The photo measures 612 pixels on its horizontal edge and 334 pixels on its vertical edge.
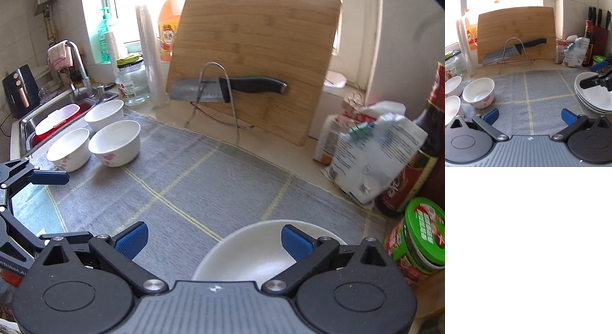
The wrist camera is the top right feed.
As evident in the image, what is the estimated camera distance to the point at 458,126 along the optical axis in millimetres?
67

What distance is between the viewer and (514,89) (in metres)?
0.324

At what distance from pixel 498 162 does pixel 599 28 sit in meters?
0.555

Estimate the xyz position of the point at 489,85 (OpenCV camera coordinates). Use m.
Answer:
(-0.126, 0.005, 0.294)

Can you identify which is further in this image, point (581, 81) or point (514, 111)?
point (514, 111)

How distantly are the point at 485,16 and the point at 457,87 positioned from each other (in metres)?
0.333

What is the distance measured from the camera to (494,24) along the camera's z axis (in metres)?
0.345

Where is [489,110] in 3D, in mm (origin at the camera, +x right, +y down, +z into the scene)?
(-114, 76, 256)

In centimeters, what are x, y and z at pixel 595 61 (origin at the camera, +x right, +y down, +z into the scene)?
(30.3, -10.5, 35.1)

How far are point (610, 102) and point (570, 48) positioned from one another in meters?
0.286

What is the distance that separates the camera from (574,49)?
0.385m

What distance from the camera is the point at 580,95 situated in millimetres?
225

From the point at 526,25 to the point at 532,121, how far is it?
14.19 inches

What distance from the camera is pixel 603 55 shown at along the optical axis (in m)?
0.396

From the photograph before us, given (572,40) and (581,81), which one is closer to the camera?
(581,81)

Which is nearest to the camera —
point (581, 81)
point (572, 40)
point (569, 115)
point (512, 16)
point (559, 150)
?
point (559, 150)

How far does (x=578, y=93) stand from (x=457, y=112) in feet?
1.048

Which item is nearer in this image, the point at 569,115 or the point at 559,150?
the point at 559,150

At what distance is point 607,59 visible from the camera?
17.9cm

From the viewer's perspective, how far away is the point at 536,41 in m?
0.351

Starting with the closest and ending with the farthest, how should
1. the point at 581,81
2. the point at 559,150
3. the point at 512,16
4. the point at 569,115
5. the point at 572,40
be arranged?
the point at 559,150 → the point at 569,115 → the point at 581,81 → the point at 512,16 → the point at 572,40

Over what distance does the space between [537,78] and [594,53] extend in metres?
0.333

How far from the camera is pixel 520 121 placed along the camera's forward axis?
0.226 meters
